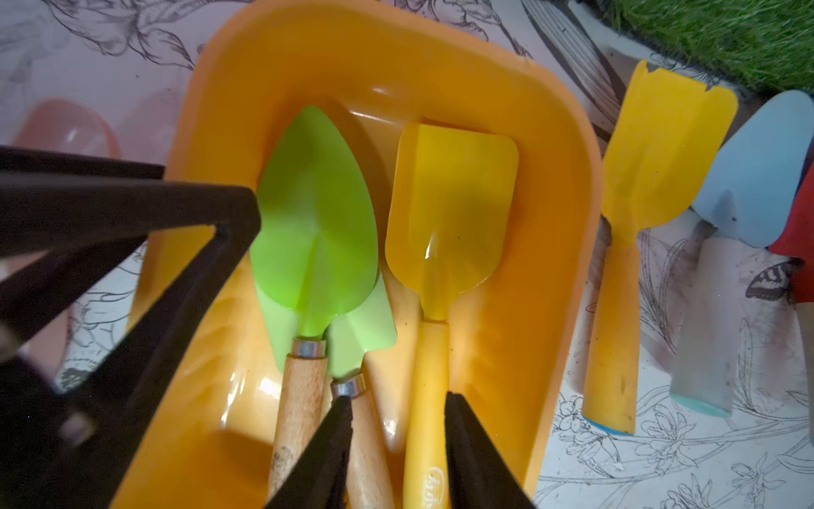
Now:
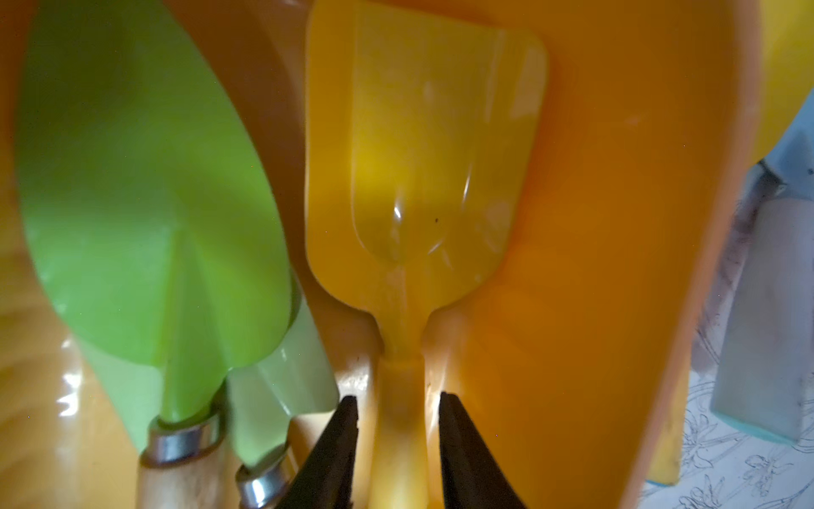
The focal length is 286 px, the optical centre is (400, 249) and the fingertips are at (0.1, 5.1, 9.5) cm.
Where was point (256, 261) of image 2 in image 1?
[360, 251]
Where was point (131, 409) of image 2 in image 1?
[277, 336]
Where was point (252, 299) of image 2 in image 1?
[354, 272]
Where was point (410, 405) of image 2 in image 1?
[442, 346]
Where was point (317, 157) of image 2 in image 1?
[396, 199]
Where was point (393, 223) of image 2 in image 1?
[433, 239]
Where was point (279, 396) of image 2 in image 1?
[359, 338]
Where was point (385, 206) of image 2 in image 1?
[428, 228]
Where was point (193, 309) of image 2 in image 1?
[323, 276]
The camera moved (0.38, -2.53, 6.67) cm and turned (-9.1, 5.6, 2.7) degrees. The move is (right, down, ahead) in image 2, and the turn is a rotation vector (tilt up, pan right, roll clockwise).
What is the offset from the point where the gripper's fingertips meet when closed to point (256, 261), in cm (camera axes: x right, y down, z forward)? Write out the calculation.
Same point in image 1: (360, 251)
Lens distortion: small
Without the rotation = (360, 251) rotated by (9.1, -5.6, -2.7) degrees = (329, 207)
Shift in x = 329 - 256 = 73 px
Pixels from centre = 329 - 400 = -71 px
Depth = (focal length * move right - pixels from centre * move ahead) / shift = (286 * 0.38 - (-71) * 6.67) / 73 = (108.68 - (-473.57)) / 73 = 582.25 / 73 = 8.0 cm
Right of the camera = (x - centre x) * depth / focal length = (256 - 400) * 8.0 / 286 = -4.0 cm
Down from the camera = (y - centre y) * depth / focal length = (261 - 249) * 8.0 / 286 = 0.3 cm
Offset = (right, down, depth) - fingertips = (-4.0, 0.3, 8.0) - (0.1, 5.1, 9.5) = (-4.1, -4.8, -1.5) cm
Between the fingers? no
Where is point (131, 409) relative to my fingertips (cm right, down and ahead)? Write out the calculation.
Same point in image 1: (277, 336)
Lens distortion: small
Without the rotation = (277, 336) rotated by (9.1, -5.6, -2.7) degrees = (251, 297)
Shift in x = 251 - 131 = 120 px
Pixels from centre = 251 - 400 = -149 px
Depth = (focal length * move right - pixels from centre * move ahead) / shift = (286 * 0.38 - (-149) * 6.67) / 120 = (108.68 - (-993.83)) / 120 = 1102.51 / 120 = 9.2 cm
Right of the camera ≈ -8.6 cm
Down from the camera ≈ 4.8 cm
Offset = (right, down, depth) - fingertips = (-8.6, 4.8, 9.2) - (0.1, 5.1, 9.5) = (-8.7, -0.3, -0.3) cm
Between the fingers? no
